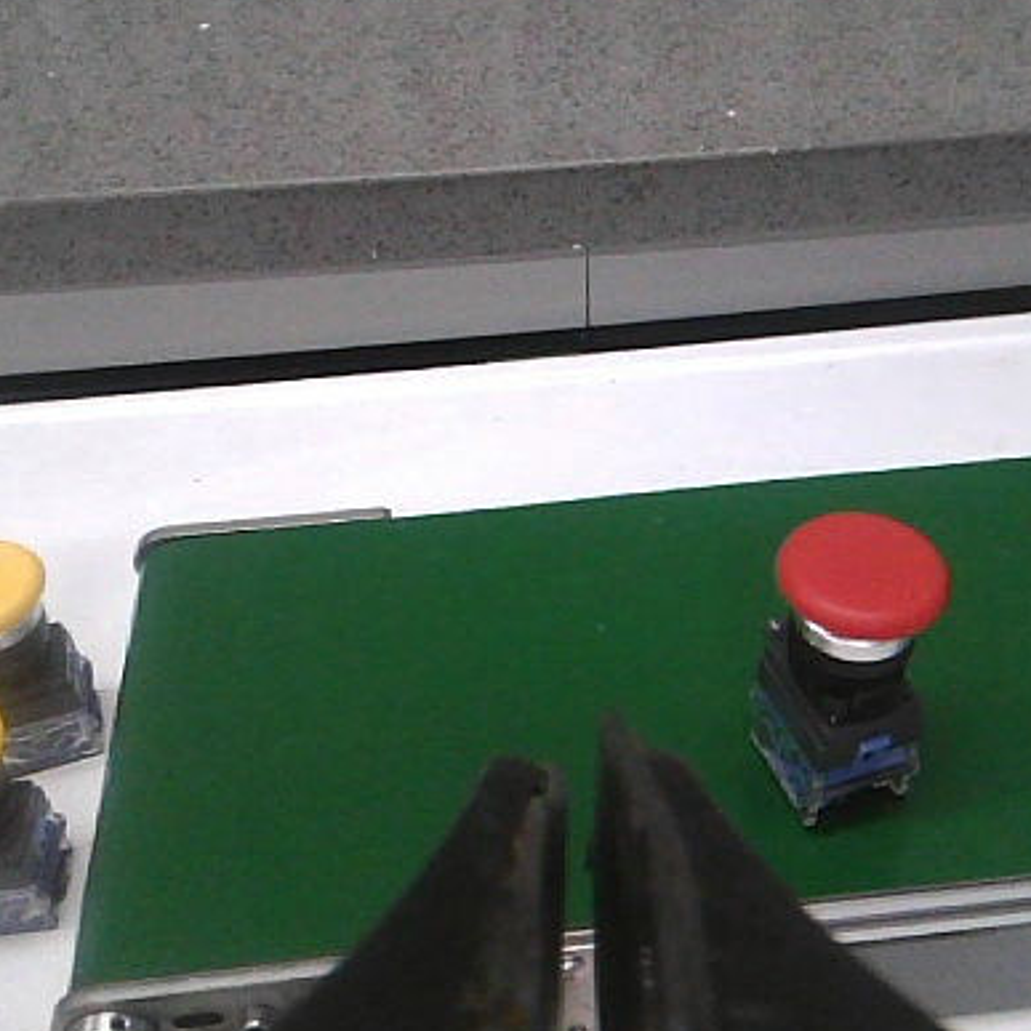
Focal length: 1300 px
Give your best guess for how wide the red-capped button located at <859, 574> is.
The red-capped button located at <859, 574>: about 0.038 meters.
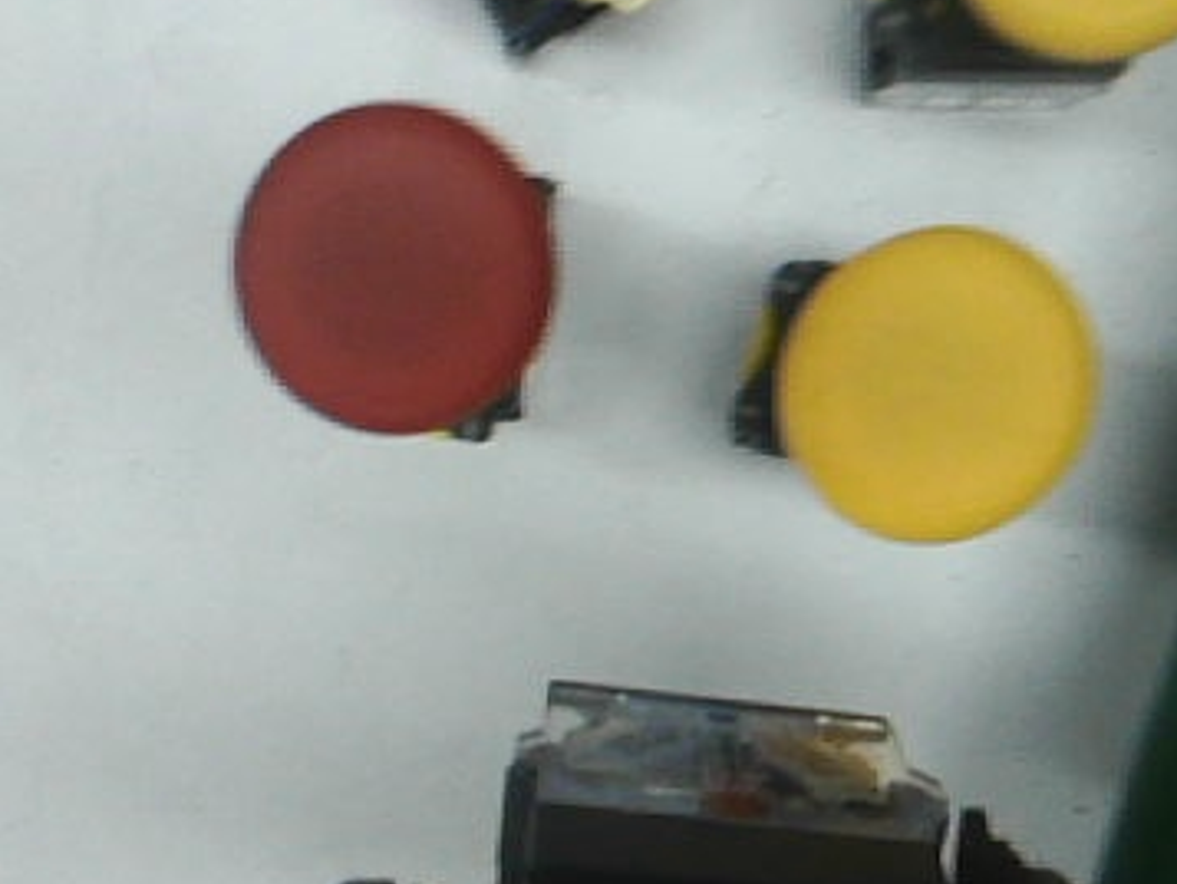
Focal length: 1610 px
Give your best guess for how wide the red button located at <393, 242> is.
The red button located at <393, 242>: about 0.037 meters.
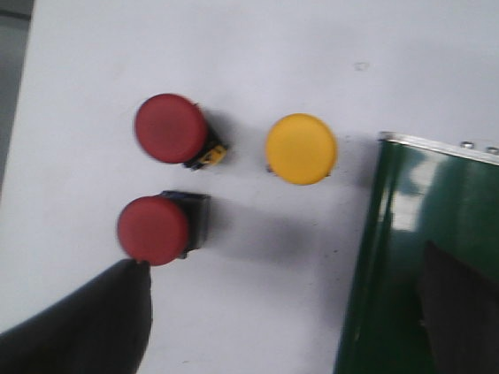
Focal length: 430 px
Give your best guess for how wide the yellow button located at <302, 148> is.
The yellow button located at <302, 148>: about 0.038 meters.
